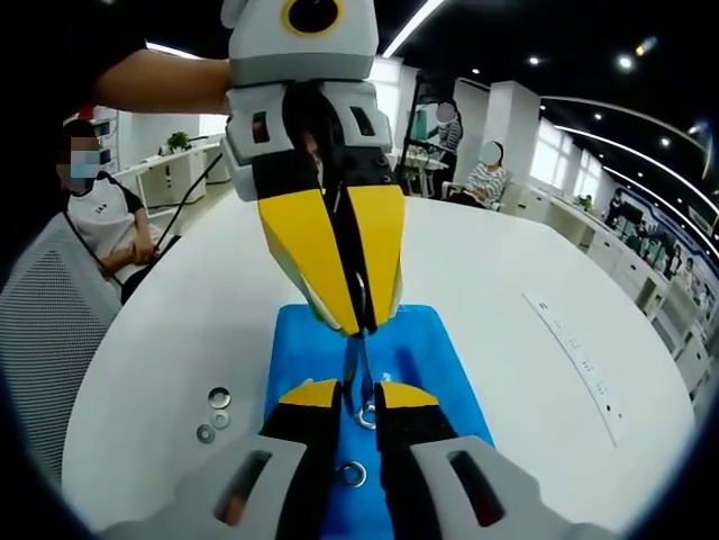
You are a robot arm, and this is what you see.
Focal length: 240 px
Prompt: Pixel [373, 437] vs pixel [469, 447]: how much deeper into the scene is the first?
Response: 8.9 centimeters.

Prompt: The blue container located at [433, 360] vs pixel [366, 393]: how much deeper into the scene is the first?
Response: 6.5 centimeters.

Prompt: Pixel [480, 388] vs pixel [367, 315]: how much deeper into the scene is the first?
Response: 10.6 centimeters.

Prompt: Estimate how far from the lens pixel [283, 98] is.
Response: 9.0 centimeters.

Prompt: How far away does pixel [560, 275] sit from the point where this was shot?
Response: 40.1 centimeters.

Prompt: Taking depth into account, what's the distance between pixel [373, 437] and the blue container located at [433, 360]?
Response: 7.3 centimeters.

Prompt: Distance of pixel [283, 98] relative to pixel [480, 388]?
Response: 25.9 centimeters.

